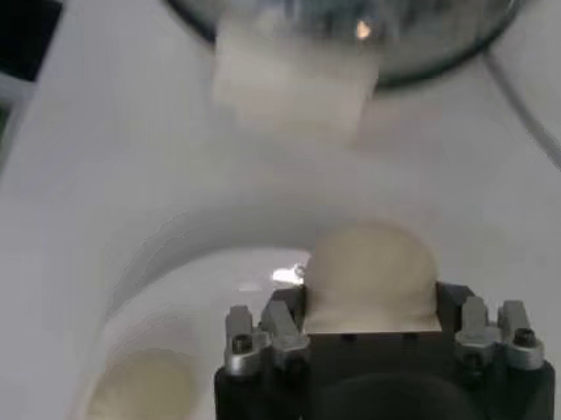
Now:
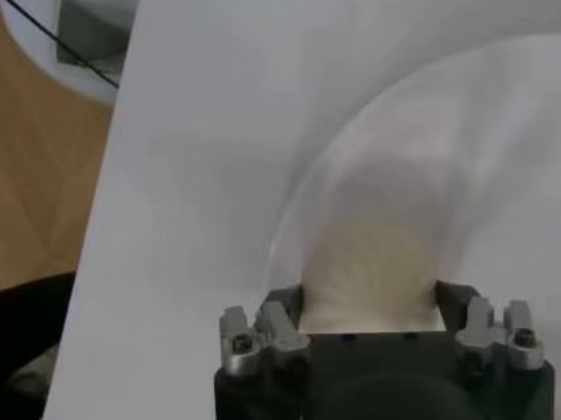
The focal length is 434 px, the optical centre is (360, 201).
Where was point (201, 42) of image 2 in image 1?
[41, 225]
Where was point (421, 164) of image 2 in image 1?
[186, 319]
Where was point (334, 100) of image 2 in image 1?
[135, 271]
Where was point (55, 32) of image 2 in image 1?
out of view
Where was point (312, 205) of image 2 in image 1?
[107, 348]
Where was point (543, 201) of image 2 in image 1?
hidden
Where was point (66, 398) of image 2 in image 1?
out of view
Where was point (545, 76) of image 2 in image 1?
[264, 270]
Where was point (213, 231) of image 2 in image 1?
[37, 359]
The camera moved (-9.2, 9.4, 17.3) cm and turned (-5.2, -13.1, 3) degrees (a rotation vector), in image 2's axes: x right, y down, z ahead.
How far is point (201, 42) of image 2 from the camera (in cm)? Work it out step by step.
Match in image 1: (41, 225)
Lens distortion: small
Corrected for the turn = (41, 225) rotated by (5.2, 13.1, -3) degrees = (175, 197)
Parallax in y = 197 - 42 = 155 px
Pixels from centre = 197 - 201 = -4 px
Depth = (focal length * move down - pixels from centre * move ahead) / parallax = (434 * 9.4 - (-4) * 17.3) / 155 = (4079.6 - (-69.2)) / 155 = 4148.8 / 155 = 26.8 cm
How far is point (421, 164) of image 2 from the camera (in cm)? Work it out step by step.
Match in image 1: (186, 319)
Lens distortion: small
Corrected for the turn = (186, 319) rotated by (5.2, 13.1, -3) degrees = (300, 278)
Parallax in x = 300 - 421 = -121 px
Pixels from centre = 300 - 360 = -60 px
Depth = (focal length * move right - pixels from centre * move ahead) / parallax = (434 * (-9.2) - (-60) * 17.3) / (-121) = (-3992.8 - (-1038)) / (-121) = -2954.8 / (-121) = 24.4 cm
